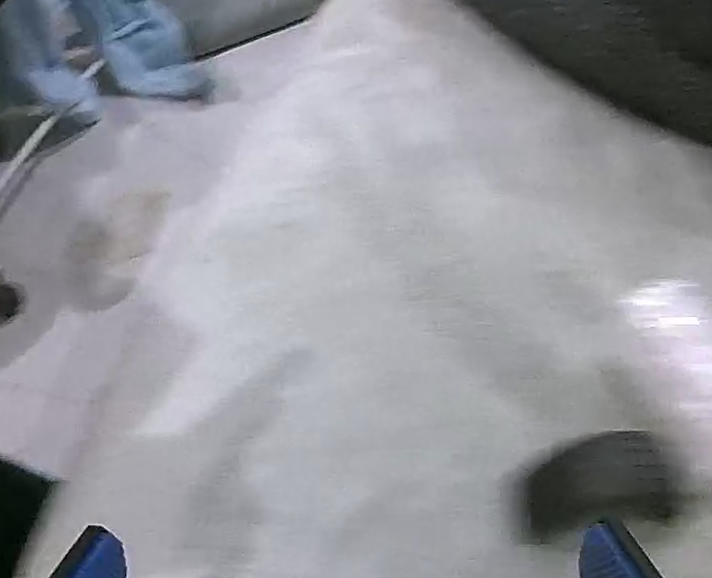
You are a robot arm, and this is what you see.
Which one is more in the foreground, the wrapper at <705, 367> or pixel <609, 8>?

the wrapper at <705, 367>

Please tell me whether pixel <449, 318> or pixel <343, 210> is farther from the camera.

Pixel <343, 210> sits farther back.

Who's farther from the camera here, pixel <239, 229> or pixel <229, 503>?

The more distant is pixel <239, 229>.

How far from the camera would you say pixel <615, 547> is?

Looks like 0.097 metres.

